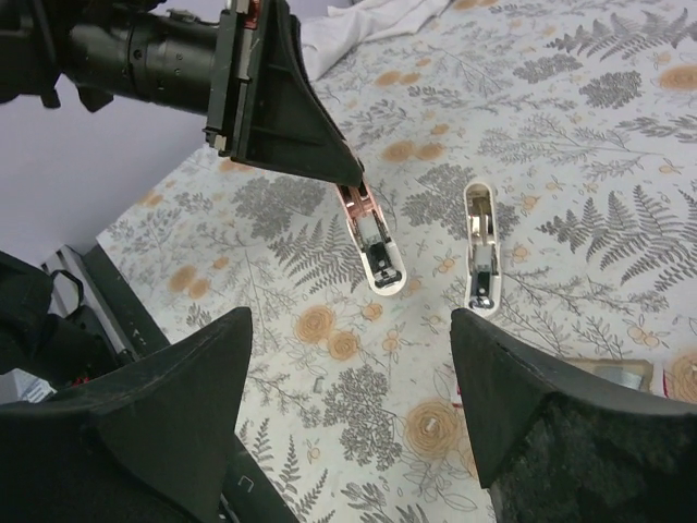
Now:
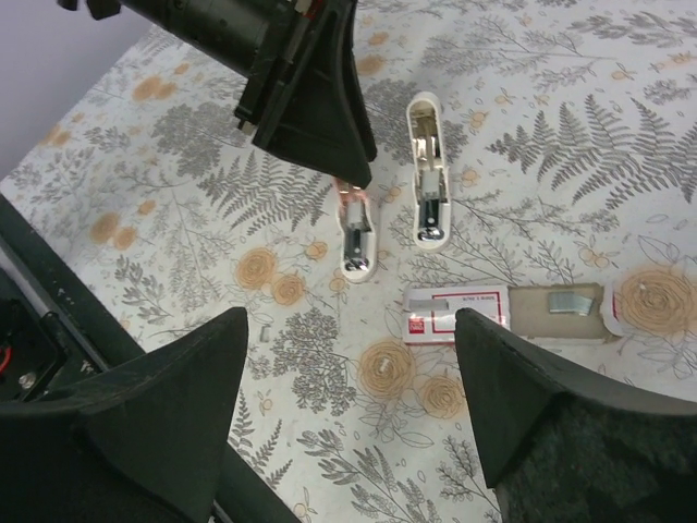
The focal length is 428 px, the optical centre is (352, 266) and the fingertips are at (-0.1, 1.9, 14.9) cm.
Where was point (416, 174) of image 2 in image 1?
[470, 248]
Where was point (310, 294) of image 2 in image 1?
[364, 352]
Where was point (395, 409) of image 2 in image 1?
[440, 469]
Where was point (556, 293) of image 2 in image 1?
[604, 367]
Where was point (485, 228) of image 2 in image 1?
[534, 301]
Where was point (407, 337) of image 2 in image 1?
[455, 398]
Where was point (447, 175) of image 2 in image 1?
[498, 251]
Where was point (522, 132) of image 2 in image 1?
[571, 216]
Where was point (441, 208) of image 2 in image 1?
[492, 280]
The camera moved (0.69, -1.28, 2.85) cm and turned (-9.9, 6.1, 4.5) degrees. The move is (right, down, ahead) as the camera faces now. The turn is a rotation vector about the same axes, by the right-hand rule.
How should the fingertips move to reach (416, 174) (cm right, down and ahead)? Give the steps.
Match in image 1: (470, 248)
Lens distortion: small
With the camera's turn undone = (470, 248) rotated by (9.9, -6.1, -4.5) degrees = (420, 166)
Parallax in y = 166 − 174 = -8 px, too small to triangulate
Depth by eye ≈ 32.2 cm
Right of the camera = (x − centre x) × depth ÷ focal length = (416 − 352) × 32.2 ÷ 428 = 4.8 cm
Down from the camera = (y − centre y) × depth ÷ focal length = (174 − 266) × 32.2 ÷ 428 = -6.9 cm
Offset = (right, down, depth) − fingertips = (4.8, -6.9, 32.2) − (-0.1, 1.9, 14.9) = (4.9, -8.8, 17.3) cm
Would the fingertips close on that exact spot? no
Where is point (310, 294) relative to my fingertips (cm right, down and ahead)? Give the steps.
Match in image 1: (364, 352)
Lens distortion: small, but the shift is too small to rely on once the turn is undone
Depth by eye ≈ 33.6 cm
Right of the camera = (x − centre x) × depth ÷ focal length = (310 − 352) × 33.6 ÷ 428 = -3.3 cm
Down from the camera = (y − centre y) × depth ÷ focal length = (294 − 266) × 33.6 ÷ 428 = 2.2 cm
Offset = (right, down, depth) − fingertips = (-3.3, 2.2, 33.6) − (-0.1, 1.9, 14.9) = (-3.2, 0.3, 18.7) cm
Would the fingertips close on that exact spot? no
